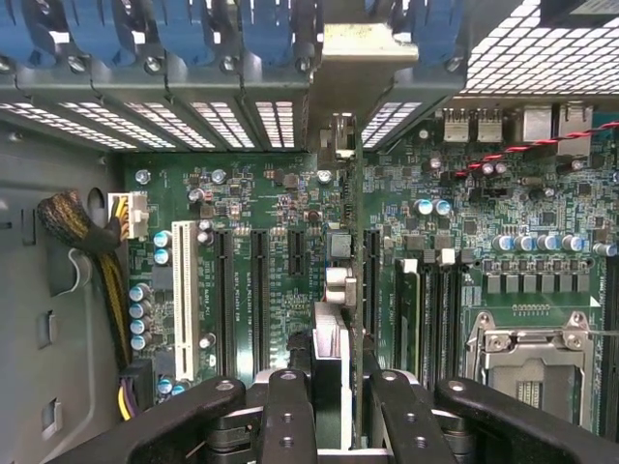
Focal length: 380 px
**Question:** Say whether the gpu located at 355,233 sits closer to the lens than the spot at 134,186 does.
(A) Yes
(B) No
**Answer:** A

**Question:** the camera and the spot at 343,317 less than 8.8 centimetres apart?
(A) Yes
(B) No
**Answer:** B

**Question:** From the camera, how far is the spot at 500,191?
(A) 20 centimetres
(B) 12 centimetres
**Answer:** A

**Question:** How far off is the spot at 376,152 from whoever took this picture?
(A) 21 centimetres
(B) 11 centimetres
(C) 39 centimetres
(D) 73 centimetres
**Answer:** A

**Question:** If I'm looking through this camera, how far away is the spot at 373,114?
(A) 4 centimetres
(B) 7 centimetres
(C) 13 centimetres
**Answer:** C

